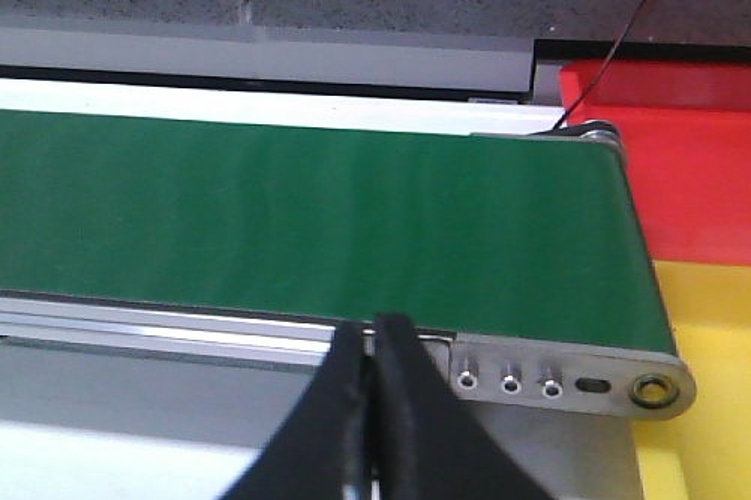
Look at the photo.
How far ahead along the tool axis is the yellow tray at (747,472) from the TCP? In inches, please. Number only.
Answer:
4.8
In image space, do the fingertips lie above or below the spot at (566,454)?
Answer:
above
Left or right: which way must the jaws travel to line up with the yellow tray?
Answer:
right
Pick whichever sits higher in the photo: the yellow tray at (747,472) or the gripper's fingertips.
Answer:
the gripper's fingertips
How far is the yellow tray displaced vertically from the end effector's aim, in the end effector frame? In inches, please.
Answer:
5.2 down
